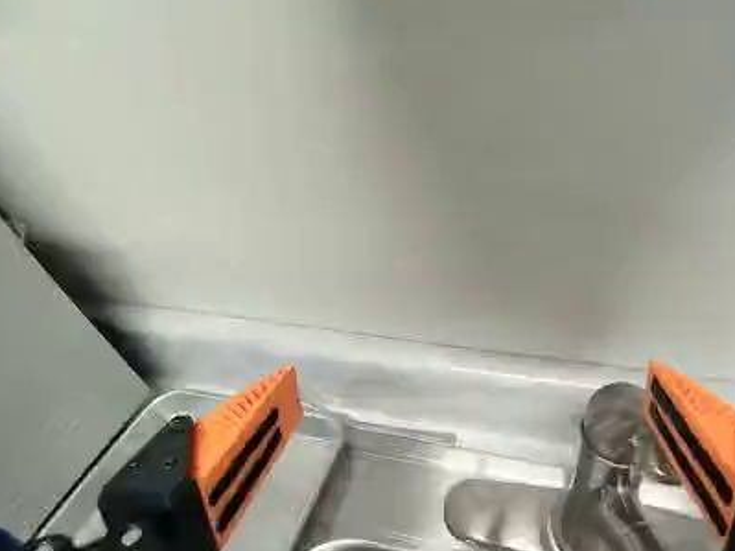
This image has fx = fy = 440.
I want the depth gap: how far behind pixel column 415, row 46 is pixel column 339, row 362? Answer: approx. 20.3 cm
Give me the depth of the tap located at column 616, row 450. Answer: approx. 23.9 cm
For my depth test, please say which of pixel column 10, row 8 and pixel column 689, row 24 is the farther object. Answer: pixel column 10, row 8
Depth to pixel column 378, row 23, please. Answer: approx. 25.8 cm
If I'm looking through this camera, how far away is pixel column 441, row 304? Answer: approx. 39.2 cm
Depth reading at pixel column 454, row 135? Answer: approx. 28.3 cm
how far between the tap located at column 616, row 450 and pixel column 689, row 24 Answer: approx. 24.0 cm
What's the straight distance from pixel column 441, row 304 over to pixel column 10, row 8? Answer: approx. 37.8 cm
